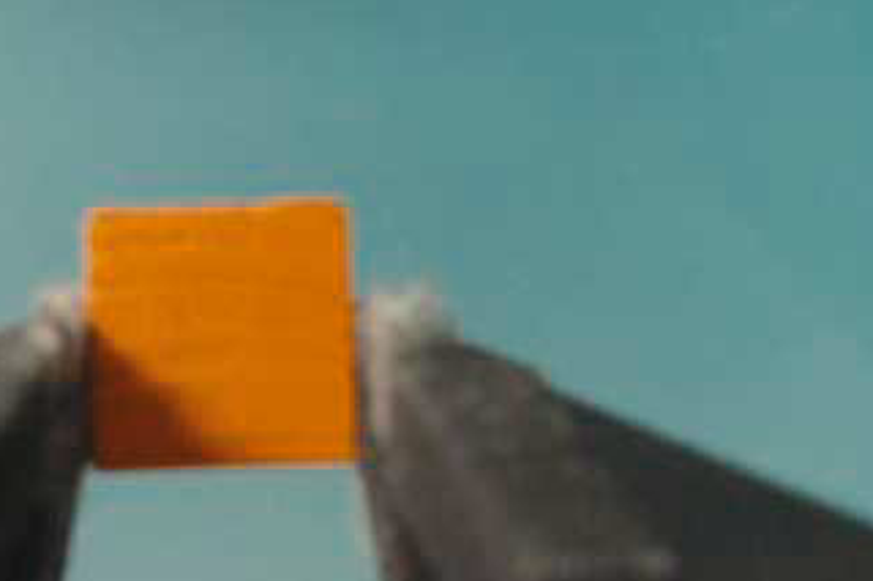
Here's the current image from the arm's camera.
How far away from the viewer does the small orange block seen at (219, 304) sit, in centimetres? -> Approx. 15.5 centimetres
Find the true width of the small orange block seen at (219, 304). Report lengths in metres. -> Approx. 0.023 metres
